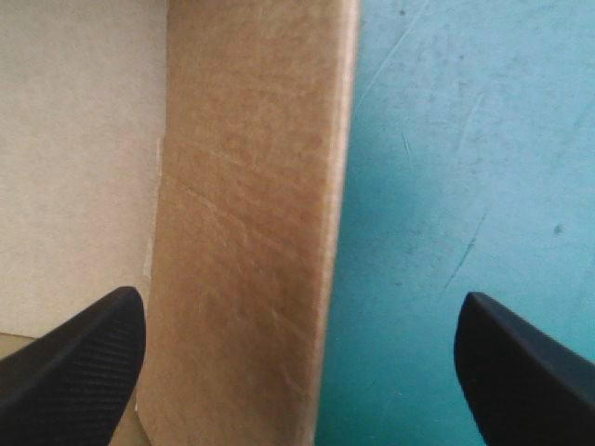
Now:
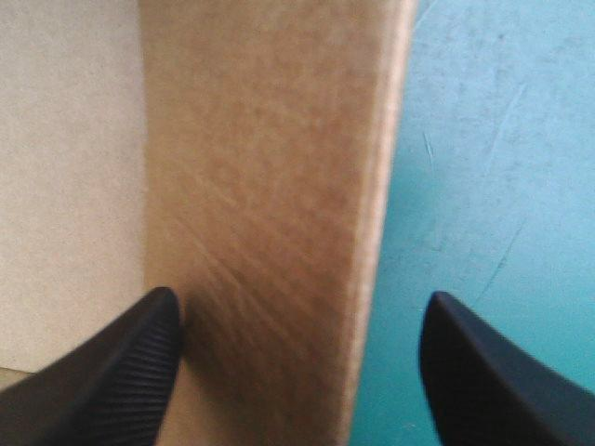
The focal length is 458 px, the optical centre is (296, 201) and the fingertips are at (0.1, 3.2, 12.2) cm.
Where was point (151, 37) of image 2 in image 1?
[178, 52]
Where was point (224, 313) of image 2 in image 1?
[230, 251]
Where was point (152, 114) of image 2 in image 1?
[173, 111]
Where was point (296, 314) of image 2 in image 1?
[288, 229]
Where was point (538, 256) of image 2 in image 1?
[502, 238]
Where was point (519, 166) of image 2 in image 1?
[481, 161]
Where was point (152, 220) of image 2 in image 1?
[165, 197]
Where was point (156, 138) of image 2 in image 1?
[175, 129]
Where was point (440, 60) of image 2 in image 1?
[413, 76]
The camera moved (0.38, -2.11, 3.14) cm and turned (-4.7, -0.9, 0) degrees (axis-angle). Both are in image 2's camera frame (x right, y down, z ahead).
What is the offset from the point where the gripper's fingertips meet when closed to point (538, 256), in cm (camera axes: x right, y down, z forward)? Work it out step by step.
Same point in image 1: (502, 238)
Lens distortion: small
Corrected for the turn = (502, 238) rotated by (4.7, 0.9, 0) degrees = (510, 200)
Parallax in y = 200 - 256 = -56 px
Pixels from centre = 200 - 201 = -1 px
Depth = (focal length × move down - pixels from centre × move ahead) / parallax = (458 × (-2.11) - (-1) × 3.14) / (-56) = (-966.38 - (-3.14)) / (-56) = -963.24 / (-56) = 17.2 cm
Right of the camera = (x - centre x) × depth / focal length = (538 - 296) × 17.2 / 458 = 9.1 cm
Down from the camera = (y - centre y) × depth / focal length = (256 - 201) × 17.2 / 458 = 2.1 cm
From the fingertips = (right, down, depth) - fingertips = (9.1, 2.1, 17.2) - (0.1, 3.2, 12.2) = (9.0, -1.1, 5.0) cm
If I closed now, would that point be between the fingertips? no
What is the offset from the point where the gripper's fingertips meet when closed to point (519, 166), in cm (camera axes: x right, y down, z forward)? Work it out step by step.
Same point in image 1: (481, 161)
Lens distortion: small
Corrected for the turn = (481, 161) rotated by (4.7, 0.9, 0) degrees = (491, 122)
Parallax in y = 122 - 166 = -44 px
Pixels from centre = 122 - 201 = -79 px
Depth = (focal length × move down - pixels from centre × move ahead) / parallax = (458 × (-2.11) - (-79) × 3.14) / (-44) = (-966.38 - (-248.06)) / (-44) = -718.32 / (-44) = 16.3 cm
Right of the camera = (x - centre x) × depth / focal length = (519 - 296) × 16.3 / 458 = 7.9 cm
Down from the camera = (y - centre y) × depth / focal length = (166 - 201) × 16.3 / 458 = -1.2 cm
From the fingertips = (right, down, depth) - fingertips = (7.9, -1.2, 16.3) - (0.1, 3.2, 12.2) = (7.8, -4.4, 4.1) cm
If I closed now, would that point be between the fingertips? no
